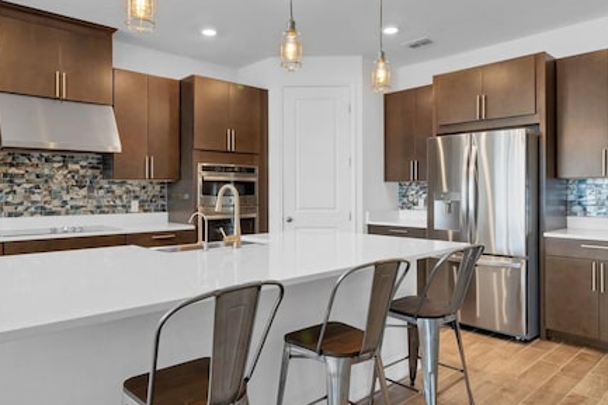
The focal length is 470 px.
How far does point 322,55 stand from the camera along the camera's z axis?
4953 mm

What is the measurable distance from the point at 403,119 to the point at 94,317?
4.43 metres

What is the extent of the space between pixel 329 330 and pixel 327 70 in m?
3.55

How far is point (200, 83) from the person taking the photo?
4523 millimetres

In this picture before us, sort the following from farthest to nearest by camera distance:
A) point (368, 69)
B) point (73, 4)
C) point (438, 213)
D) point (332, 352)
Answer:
point (368, 69) → point (438, 213) → point (73, 4) → point (332, 352)

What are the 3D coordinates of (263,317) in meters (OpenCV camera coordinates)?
(-0.18, 0.52, 2.12)

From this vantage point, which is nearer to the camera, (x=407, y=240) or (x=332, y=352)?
(x=332, y=352)

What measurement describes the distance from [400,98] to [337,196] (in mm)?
1302

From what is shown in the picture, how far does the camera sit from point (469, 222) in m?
4.05

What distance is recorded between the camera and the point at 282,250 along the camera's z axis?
8.18 feet

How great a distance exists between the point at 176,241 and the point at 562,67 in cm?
366

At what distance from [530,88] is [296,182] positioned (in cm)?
238

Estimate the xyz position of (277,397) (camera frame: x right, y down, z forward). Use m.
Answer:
(-0.12, 0.88, 2.13)

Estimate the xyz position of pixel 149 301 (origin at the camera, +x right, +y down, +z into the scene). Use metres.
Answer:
(-0.45, 0.29, 1.36)

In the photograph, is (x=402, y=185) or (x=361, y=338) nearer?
(x=361, y=338)

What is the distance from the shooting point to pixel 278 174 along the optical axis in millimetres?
5029

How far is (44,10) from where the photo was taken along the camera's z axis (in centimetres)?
361

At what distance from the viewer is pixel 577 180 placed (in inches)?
166

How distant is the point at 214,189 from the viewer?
15.0ft

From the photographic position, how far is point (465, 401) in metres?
2.72

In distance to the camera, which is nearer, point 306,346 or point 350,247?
point 306,346

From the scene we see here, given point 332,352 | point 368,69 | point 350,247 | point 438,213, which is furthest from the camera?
point 368,69

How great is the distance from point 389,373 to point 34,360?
84.2 inches
